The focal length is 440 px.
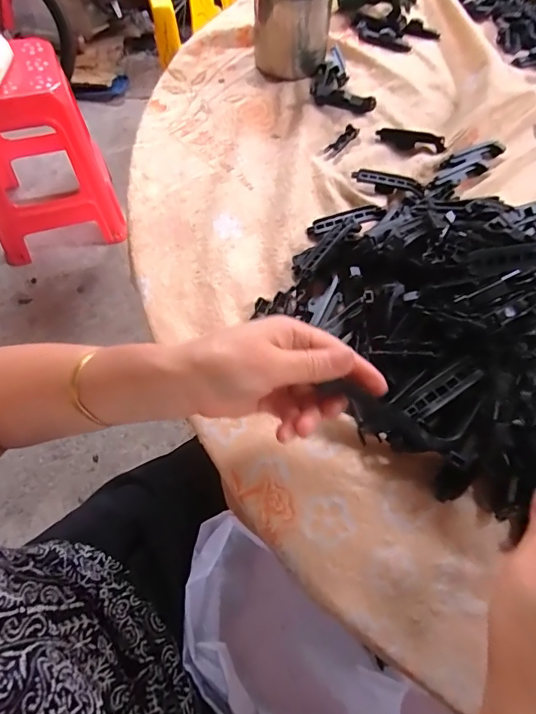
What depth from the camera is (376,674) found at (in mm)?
840

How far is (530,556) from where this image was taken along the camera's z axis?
23.7 cm

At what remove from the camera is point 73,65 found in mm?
1741

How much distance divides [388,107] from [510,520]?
1.502 feet

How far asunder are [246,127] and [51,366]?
34.7 centimetres

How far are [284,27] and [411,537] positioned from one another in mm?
548

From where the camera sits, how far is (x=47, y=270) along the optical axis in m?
1.286

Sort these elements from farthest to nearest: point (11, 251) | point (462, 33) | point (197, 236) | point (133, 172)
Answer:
point (11, 251) > point (462, 33) > point (133, 172) > point (197, 236)

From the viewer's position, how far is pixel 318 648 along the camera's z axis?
81.2 centimetres

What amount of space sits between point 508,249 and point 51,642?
410 mm

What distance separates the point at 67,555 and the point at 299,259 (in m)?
0.373

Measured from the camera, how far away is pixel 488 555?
0.952 ft

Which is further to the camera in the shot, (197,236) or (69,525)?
(69,525)

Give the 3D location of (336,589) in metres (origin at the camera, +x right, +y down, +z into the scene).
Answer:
(0.044, 0.149, 0.279)

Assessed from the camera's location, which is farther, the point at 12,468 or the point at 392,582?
the point at 12,468

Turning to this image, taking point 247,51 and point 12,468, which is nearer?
point 247,51

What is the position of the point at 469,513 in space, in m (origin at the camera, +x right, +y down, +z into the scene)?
(0.139, 0.108, 0.301)

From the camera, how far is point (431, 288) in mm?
325

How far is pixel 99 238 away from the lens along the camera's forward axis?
4.565 feet

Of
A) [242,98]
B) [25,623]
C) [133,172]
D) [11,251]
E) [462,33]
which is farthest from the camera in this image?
[11,251]

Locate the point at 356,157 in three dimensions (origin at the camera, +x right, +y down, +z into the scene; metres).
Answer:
(0.096, -0.216, 0.470)

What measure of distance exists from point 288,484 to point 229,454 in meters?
0.047

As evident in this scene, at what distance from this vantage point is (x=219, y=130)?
1.605 feet
